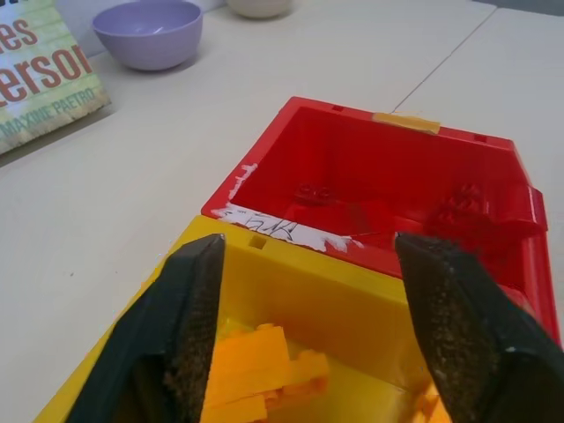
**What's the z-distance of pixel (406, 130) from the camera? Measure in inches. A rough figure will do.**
About 8 inches

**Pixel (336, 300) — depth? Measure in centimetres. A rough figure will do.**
About 15 centimetres

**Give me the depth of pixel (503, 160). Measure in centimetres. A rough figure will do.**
About 19 centimetres

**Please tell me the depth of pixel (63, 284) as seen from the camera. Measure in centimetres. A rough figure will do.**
About 24 centimetres

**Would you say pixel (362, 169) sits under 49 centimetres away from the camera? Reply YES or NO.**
YES

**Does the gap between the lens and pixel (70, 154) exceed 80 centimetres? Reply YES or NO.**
NO

